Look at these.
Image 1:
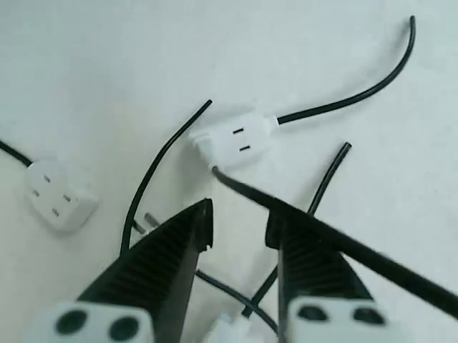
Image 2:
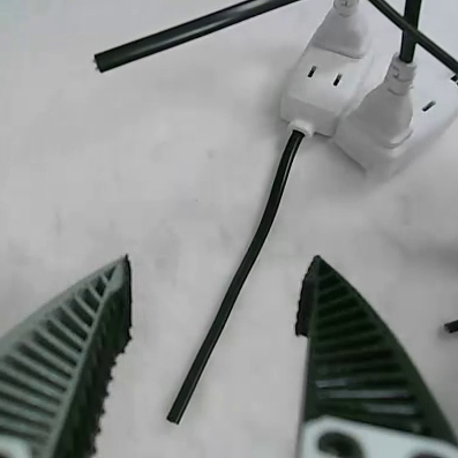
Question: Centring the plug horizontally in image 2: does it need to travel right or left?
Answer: left

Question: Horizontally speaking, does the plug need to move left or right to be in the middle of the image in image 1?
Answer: right

